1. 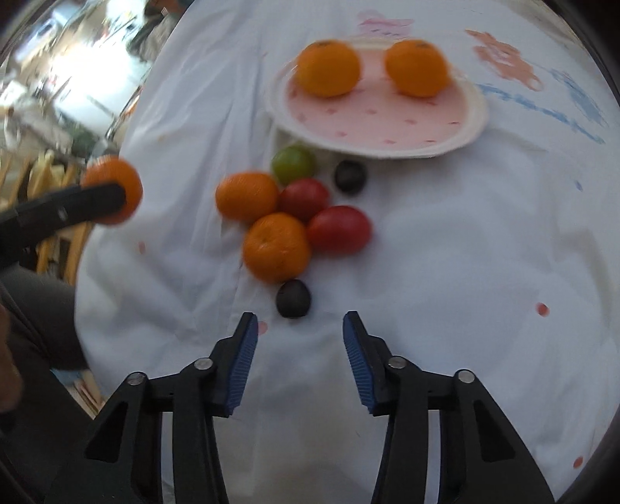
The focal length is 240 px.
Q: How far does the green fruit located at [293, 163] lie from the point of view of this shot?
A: 15.7 cm
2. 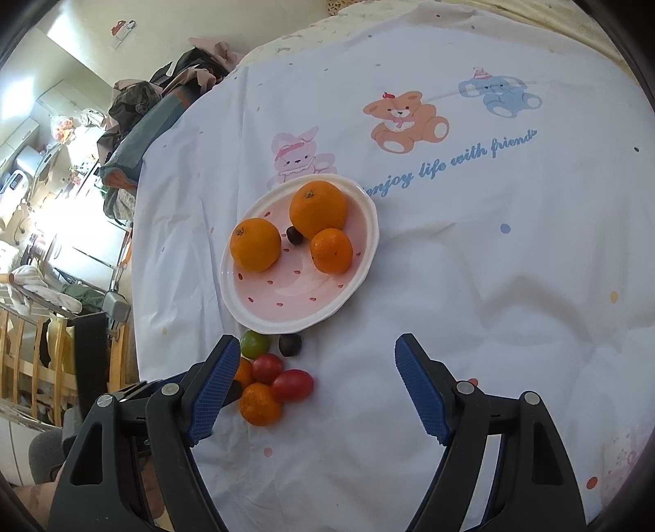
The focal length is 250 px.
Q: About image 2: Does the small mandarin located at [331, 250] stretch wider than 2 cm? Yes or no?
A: Yes
